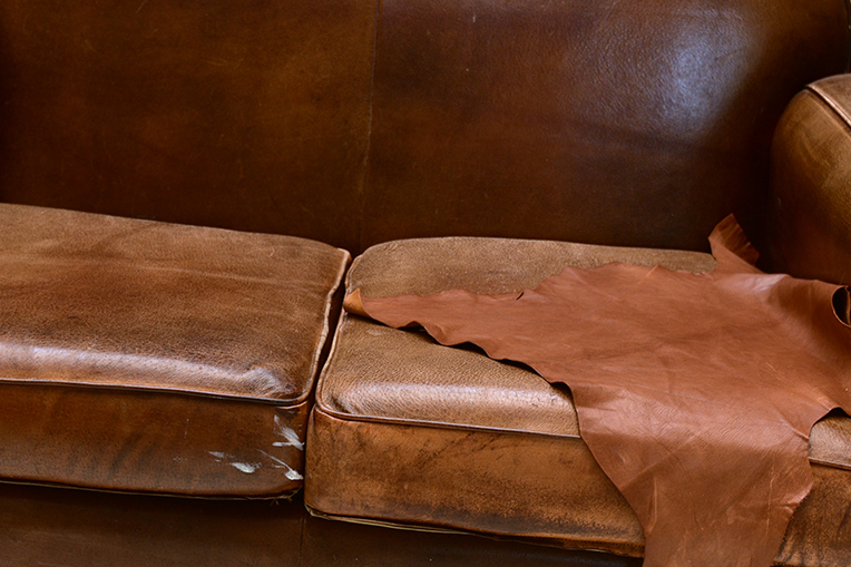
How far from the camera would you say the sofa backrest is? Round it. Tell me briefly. 2.0 meters, roughly.
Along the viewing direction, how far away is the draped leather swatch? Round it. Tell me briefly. Approximately 1.6 meters.
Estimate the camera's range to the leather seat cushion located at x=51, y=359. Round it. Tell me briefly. Somewhere near 1.6 meters.
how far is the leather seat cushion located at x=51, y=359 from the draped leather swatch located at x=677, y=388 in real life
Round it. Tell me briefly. Best guess: 0.6 meters.
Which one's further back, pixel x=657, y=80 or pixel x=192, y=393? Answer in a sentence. The farther one is pixel x=657, y=80.
